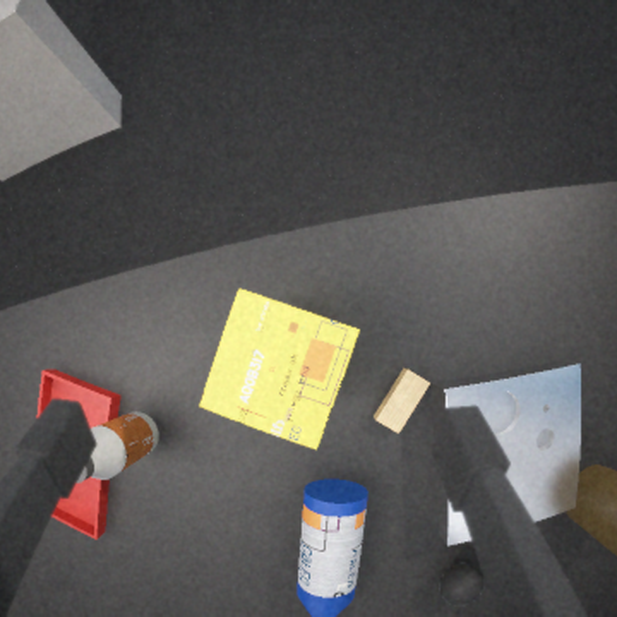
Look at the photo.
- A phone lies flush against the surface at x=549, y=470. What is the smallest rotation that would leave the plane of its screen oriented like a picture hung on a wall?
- About 90 degrees.
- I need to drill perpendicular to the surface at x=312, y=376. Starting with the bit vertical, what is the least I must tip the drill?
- About 0 degrees.
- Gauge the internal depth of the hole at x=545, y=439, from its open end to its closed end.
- About 1.1cm.
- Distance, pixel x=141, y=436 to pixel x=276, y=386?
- About 23.1cm.
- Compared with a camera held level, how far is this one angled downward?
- About 86 degrees.
